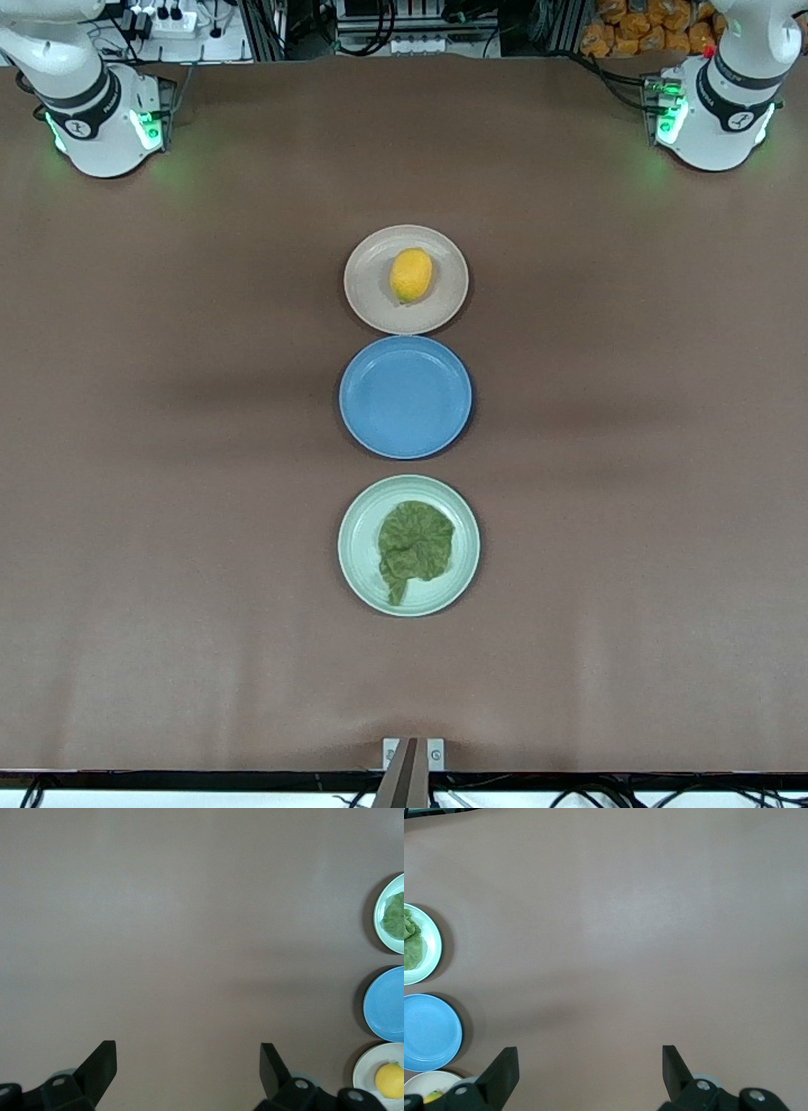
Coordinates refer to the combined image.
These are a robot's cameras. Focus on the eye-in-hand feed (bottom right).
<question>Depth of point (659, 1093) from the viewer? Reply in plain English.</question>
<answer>The camera is 66.4 centimetres from point (659, 1093).</answer>
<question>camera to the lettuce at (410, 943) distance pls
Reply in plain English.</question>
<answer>Looks like 58.1 centimetres.</answer>
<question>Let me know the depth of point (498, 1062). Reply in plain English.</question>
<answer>12.7 centimetres or so.</answer>
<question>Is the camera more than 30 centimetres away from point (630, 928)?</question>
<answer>Yes.</answer>
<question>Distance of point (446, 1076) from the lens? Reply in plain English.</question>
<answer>The camera is 62.2 centimetres from point (446, 1076).</answer>
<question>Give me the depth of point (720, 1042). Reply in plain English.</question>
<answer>65.4 centimetres, roughly.</answer>
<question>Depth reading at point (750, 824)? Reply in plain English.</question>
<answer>Maybe 60.3 centimetres.</answer>
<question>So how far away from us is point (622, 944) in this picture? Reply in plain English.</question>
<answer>It's 62.3 centimetres away.</answer>
